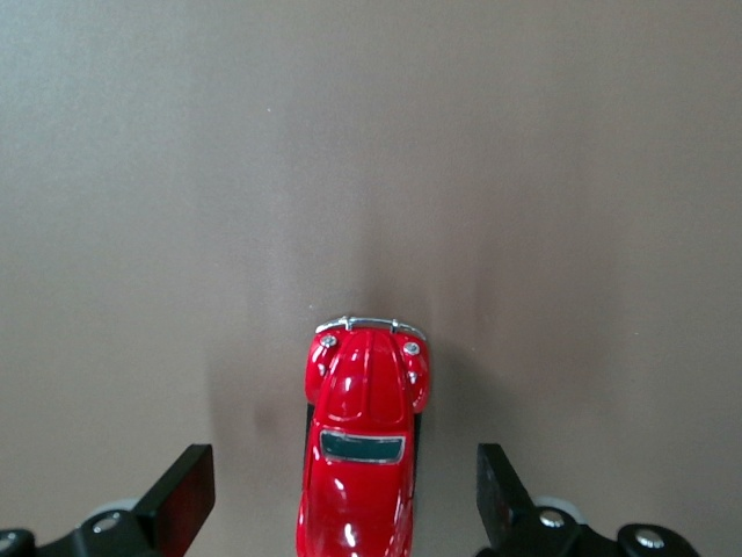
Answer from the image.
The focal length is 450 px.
The gap between the jaw tips and the toy is about three centimetres.
